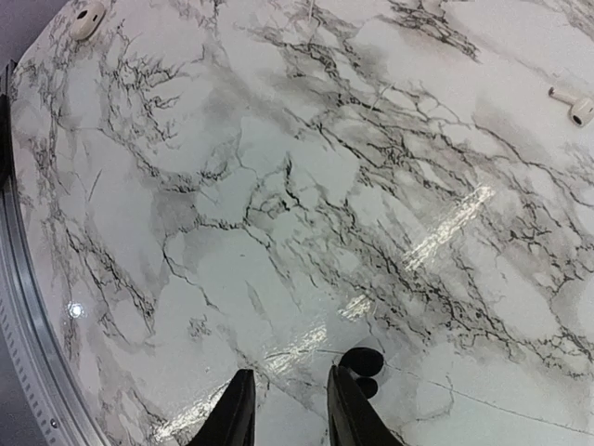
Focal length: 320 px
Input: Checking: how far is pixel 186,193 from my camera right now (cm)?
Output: 19.8 cm
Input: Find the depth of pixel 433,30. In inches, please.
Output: 6.6 in
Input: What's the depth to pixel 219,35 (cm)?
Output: 21.6 cm
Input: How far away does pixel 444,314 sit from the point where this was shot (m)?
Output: 0.142 m
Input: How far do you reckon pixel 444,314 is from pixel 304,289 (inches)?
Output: 2.9 in
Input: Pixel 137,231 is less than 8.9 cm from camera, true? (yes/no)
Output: No
